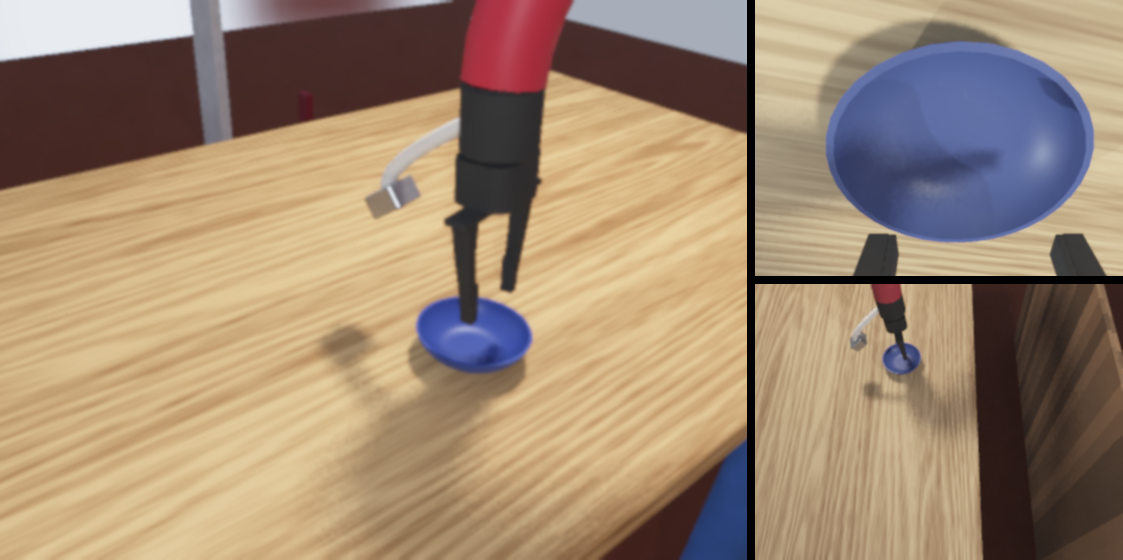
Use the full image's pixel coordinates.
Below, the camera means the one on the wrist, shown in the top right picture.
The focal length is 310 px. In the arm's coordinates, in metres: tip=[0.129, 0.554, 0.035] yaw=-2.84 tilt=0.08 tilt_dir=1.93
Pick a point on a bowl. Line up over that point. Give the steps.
Bowl: pixel (959, 141)
Going straight down, the gripper lands at: (966, 148)
Gap right in the image ~ -0.004 m
Gap up in the image ~ 0.004 m
Image right, in the arm's axes = (cos(yaw), sin(yaw)) = (cos(-2.84), sin(-2.84)) = (-0.955, -0.297)
Image up, in the arm's axes = (-sin(yaw), cos(yaw)) = (0.297, -0.955)
Move = gap right * image right + gap up * image up = -0.004 * (-0.955, -0.297) + 0.004 * (0.297, -0.955) = (0.005, -0.003) m
Goal = tip + move = (0.129, 0.554) + (0.005, -0.003) = (0.134, 0.551) m
Distance to move = sqrt(0.005**2 + (-0.003)**2) = 0.006 m
Lined up already (within 0.02 m)? 0.006 < 0.02, so yes
